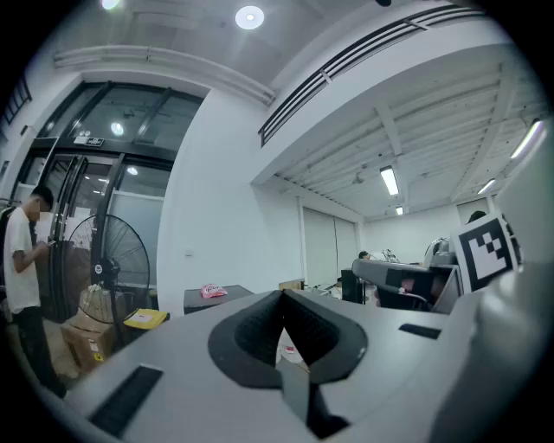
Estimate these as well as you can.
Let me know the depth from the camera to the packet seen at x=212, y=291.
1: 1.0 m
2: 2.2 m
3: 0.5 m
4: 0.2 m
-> 1
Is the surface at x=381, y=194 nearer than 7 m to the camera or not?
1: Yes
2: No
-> 1
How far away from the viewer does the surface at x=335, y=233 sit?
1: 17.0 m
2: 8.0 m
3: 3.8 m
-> 3
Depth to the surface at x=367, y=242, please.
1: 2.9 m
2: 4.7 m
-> 2
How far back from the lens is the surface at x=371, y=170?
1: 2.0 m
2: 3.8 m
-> 1
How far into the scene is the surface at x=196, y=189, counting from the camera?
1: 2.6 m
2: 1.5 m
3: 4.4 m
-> 2
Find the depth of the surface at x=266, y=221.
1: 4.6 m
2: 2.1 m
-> 2
